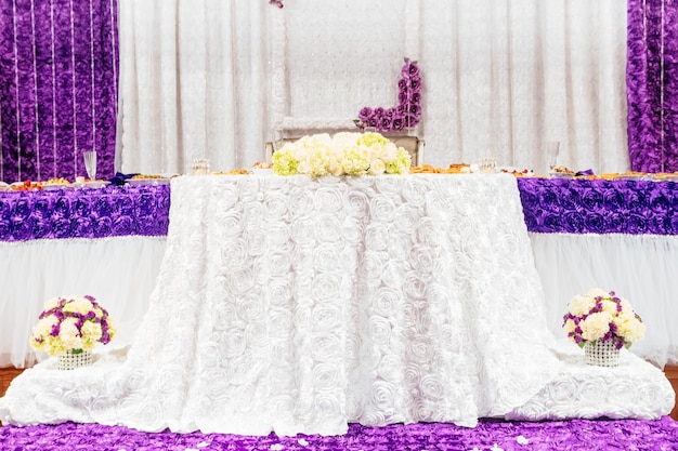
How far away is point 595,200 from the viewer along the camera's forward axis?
9.95 feet

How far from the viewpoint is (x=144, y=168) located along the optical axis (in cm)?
591

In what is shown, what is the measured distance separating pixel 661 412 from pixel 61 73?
17.4ft

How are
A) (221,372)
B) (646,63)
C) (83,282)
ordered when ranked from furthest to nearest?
(646,63) → (83,282) → (221,372)

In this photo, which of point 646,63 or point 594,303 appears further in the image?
point 646,63

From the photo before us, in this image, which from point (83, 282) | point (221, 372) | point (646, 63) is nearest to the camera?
point (221, 372)

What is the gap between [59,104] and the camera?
19.0 ft

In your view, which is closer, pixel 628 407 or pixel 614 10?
pixel 628 407

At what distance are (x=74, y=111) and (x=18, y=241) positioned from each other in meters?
3.11

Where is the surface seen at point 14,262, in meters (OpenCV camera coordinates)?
(-1.46, 0.17, 3.03)

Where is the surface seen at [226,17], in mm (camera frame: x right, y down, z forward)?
(-994, -1844, 5977)

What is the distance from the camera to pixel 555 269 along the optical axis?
120 inches

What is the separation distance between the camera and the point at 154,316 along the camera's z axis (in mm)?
2393

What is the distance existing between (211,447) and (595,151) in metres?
4.91

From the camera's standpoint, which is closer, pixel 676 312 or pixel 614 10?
pixel 676 312

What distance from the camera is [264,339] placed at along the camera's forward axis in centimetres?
224

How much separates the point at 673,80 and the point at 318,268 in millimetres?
4825

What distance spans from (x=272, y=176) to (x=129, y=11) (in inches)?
169

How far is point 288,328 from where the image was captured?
7.25 ft

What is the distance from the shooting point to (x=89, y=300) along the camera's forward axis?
8.21 ft

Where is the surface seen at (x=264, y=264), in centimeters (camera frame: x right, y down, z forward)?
(-25, 13, 224)

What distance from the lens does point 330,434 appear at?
6.91ft

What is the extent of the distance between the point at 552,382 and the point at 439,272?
537mm
